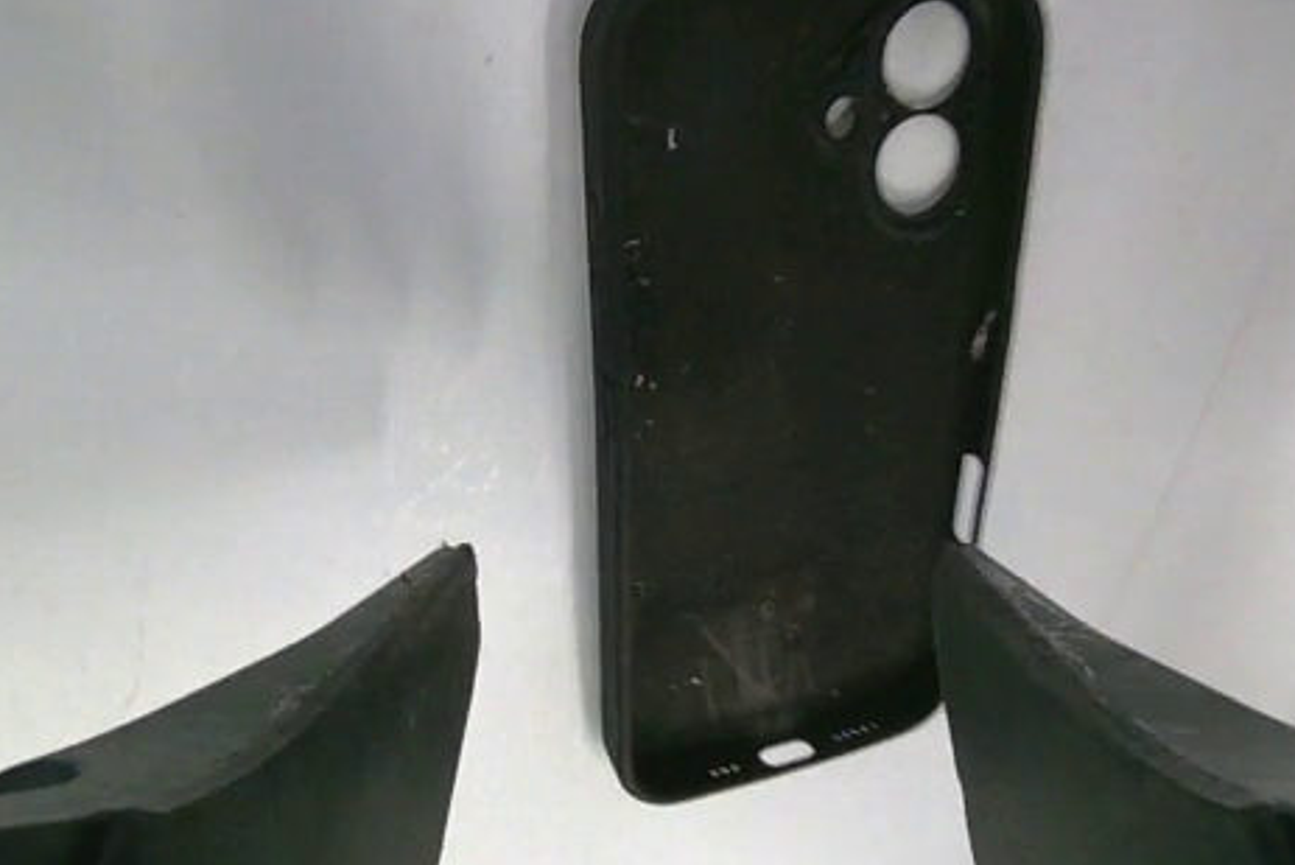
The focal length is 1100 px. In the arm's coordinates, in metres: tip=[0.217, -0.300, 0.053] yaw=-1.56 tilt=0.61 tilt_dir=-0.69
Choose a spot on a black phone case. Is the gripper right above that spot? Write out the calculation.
Black phone case: at (798, 337)
Going straight down, the gripper lands at: (610, 470)
Offset right in the picture ≈ 0.035 m
Offset up in the picture ≈ 0.018 m
Picture right, in the arm's axes = (cos(yaw), sin(yaw)) = (cos(-1.56), sin(-1.56)) = (0.011, -1.000)
Picture up, in the arm's axes = (-sin(yaw), cos(yaw)) = (1.000, 0.011)
Move = offset right × picture right + offset up × picture up = 0.035 × (0.011, -1.000) + 0.018 × (1.000, 0.011) = (0.018, -0.035) m
Goal = tip + move = (0.217, -0.300) + (0.018, -0.035) = (0.235, -0.335) m
Distance to move = √(0.018² + (-0.035)²) = 0.039 m
Lined up (within 0.02 m)? 0.039 ≥ 0.02, so no
